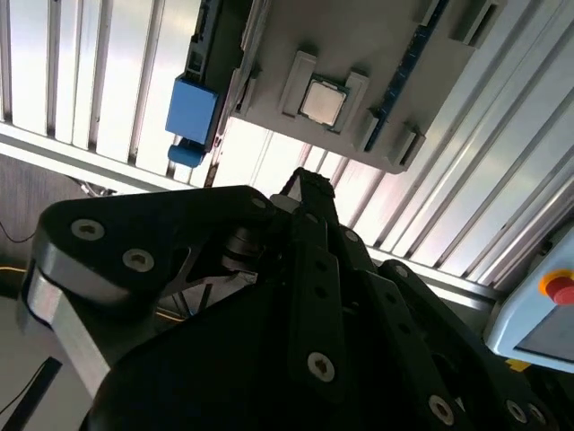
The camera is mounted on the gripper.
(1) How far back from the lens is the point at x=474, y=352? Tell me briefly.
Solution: It's about 93 mm away.
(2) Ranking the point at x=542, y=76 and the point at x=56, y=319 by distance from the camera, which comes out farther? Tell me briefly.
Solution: the point at x=542, y=76
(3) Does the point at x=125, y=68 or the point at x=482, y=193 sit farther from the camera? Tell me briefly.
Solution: The point at x=482, y=193, it's more distant.
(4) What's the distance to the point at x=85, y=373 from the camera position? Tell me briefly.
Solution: 67 mm.
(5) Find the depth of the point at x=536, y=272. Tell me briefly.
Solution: Depth: 377 mm.
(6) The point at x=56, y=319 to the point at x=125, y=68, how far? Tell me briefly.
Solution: It comes to 299 mm.
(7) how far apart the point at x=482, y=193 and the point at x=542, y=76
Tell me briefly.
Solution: Straight line: 117 mm.
